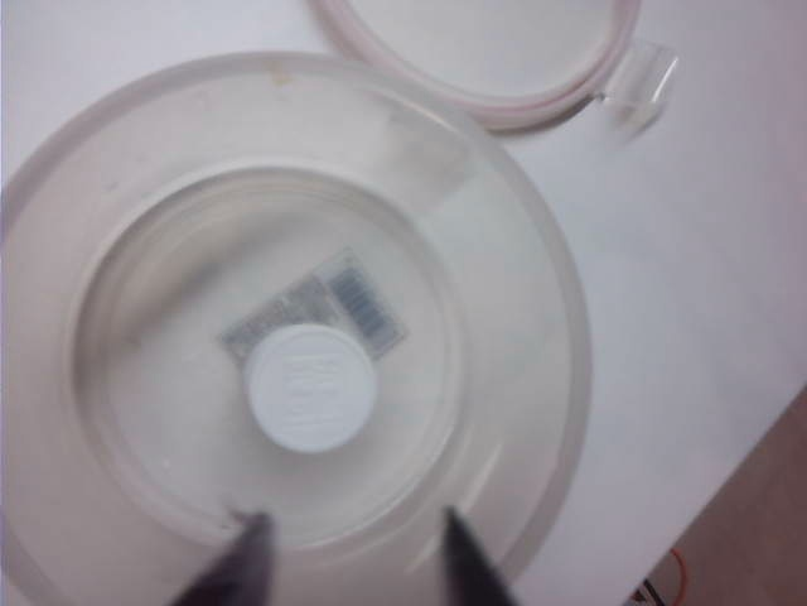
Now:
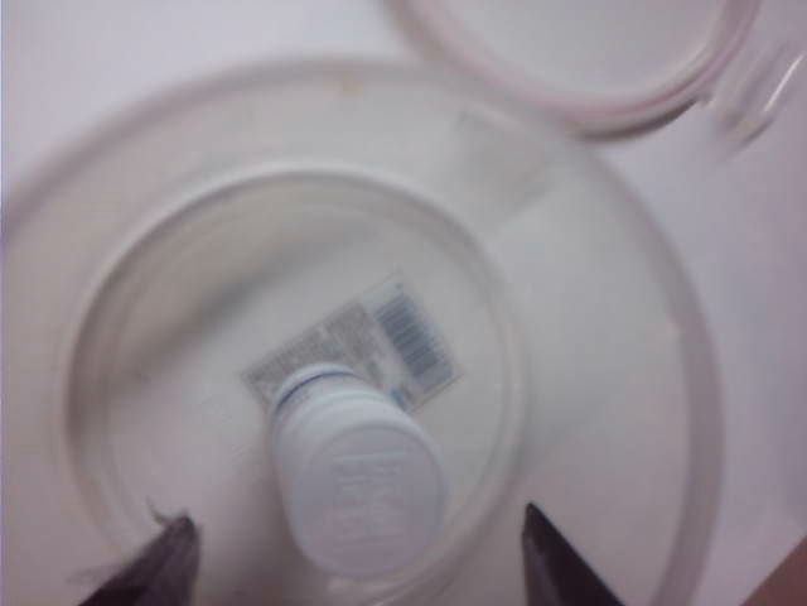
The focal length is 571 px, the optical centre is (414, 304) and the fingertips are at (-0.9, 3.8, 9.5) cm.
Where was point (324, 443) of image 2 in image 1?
[276, 346]
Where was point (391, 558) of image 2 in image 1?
[334, 437]
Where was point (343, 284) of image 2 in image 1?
[300, 260]
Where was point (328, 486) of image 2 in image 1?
[280, 380]
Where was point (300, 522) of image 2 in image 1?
[261, 409]
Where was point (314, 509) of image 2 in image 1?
[270, 398]
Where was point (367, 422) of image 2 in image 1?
[309, 331]
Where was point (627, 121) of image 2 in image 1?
[530, 118]
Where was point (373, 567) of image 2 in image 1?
[321, 443]
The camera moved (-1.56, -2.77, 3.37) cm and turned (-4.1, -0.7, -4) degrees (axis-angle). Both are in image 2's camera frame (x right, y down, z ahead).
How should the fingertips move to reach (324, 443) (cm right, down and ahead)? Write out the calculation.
Match in image 1: (276, 346)
Lens distortion: small
With the camera's turn undone = (276, 346) rotated by (4.1, 0.7, 4) degrees = (282, 296)
Parallax in y = 296 - 443 = -147 px
Pixels from centre = 296 - 304 = -8 px
Depth = (focal length * move down - pixels from centre * move ahead) / parallax = (571 * (-2.77) - (-8) * 3.37) / (-147) = (-1581.67 - (-26.96)) / (-147) = -1554.71 / (-147) = 10.6 cm
Right of the camera = (x - centre x) * depth / focal length = (324 - 414) * 10.6 / 571 = -1.7 cm
Down from the camera = (y - centre y) * depth / focal length = (443 - 304) * 10.6 / 571 = 2.6 cm
Offset = (right, down, depth) - fingertips = (-1.7, 2.6, 10.6) - (-0.9, 3.8, 9.5) = (-0.8, -1.2, 1.1) cm
If I closed now, would that point be between the fingertips? maybe
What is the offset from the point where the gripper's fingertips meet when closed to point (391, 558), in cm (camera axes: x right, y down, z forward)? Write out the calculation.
Match in image 1: (334, 437)
Lens distortion: small
With the camera's turn undone = (334, 437) rotated by (4.1, 0.7, 4) degrees = (335, 389)
Parallax in y = 389 - 558 = -169 px
Pixels from centre = 389 - 304 = 85 px
Depth = (focal length * move down - pixels from centre * move ahead) / parallax = (571 * (-2.77) - 85 * 3.37) / (-169) = (-1581.67 - 286.45) / (-169) = -1868.12 / (-169) = 11.1 cm
Right of the camera = (x - centre x) * depth / focal length = (391 - 414) * 11.1 / 571 = -0.4 cm
Down from the camera = (y - centre y) * depth / focal length = (558 - 304) * 11.1 / 571 = 4.9 cm
Offset = (right, down, depth) - fingertips = (-0.4, 4.9, 11.1) - (-0.9, 3.8, 9.5) = (0.5, 1.1, 1.6) cm
If I closed now, would that point be between the fingertips? maybe
